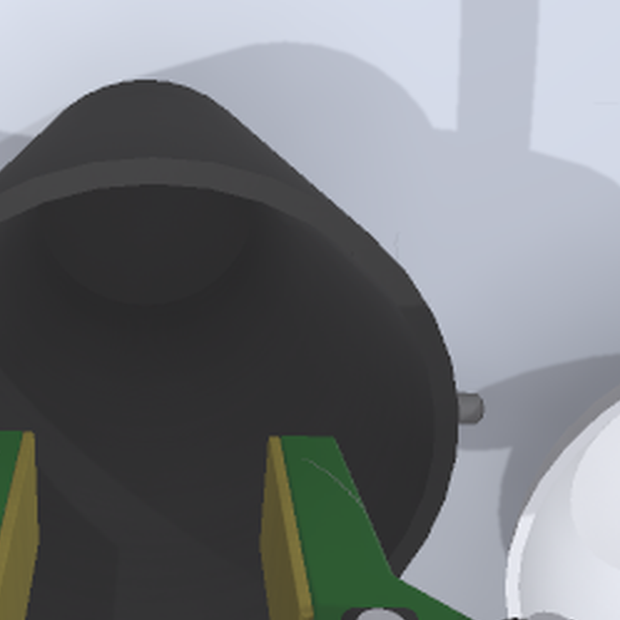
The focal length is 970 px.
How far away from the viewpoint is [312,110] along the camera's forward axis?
8.41 inches

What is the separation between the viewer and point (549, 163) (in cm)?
22.8

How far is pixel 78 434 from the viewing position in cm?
17.3

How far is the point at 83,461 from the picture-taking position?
0.551ft

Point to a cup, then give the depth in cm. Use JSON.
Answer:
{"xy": [150, 379], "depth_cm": 19.6}
